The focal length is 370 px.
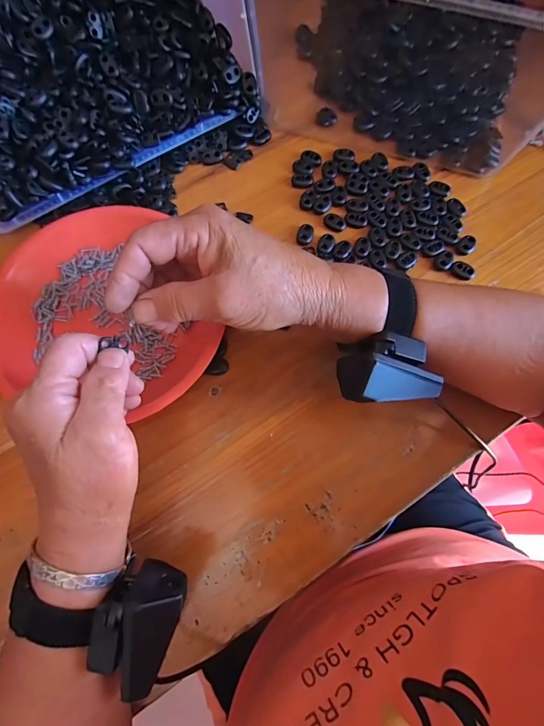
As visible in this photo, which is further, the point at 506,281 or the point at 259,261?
the point at 506,281

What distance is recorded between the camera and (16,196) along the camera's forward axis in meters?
0.333

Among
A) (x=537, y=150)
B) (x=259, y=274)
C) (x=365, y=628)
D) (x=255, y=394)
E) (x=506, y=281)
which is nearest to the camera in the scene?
(x=259, y=274)

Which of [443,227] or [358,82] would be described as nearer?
[443,227]

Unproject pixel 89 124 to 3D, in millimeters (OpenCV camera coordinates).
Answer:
(-167, -218, 341)

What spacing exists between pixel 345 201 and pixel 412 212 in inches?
2.60

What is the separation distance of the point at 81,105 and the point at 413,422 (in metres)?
0.409

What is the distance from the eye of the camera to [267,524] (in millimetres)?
286

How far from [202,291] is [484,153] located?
13.82 inches

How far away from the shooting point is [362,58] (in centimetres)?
40.9

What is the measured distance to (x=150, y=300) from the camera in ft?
0.727

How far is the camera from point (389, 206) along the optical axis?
36.4cm

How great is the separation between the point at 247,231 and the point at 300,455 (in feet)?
0.583

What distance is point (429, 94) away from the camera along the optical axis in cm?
39.6

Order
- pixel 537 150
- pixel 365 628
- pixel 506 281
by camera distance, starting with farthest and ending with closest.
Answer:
pixel 537 150 > pixel 506 281 > pixel 365 628

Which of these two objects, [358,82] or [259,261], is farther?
[358,82]

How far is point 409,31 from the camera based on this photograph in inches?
16.19

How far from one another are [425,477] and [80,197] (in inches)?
15.72

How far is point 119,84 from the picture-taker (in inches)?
13.74

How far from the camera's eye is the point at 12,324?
310mm

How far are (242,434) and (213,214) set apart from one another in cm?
17.3

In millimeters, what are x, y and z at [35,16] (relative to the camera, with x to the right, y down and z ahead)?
(-211, -308, 331)

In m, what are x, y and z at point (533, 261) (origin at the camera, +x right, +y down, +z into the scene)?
(0.252, -0.098, 0.359)
